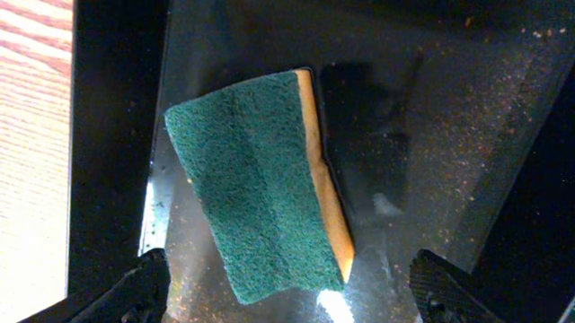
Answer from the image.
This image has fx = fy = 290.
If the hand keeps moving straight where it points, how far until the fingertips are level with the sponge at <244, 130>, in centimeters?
3 centimeters

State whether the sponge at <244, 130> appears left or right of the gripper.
left

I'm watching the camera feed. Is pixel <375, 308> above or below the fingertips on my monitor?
below

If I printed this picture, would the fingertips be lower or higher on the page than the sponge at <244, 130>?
lower

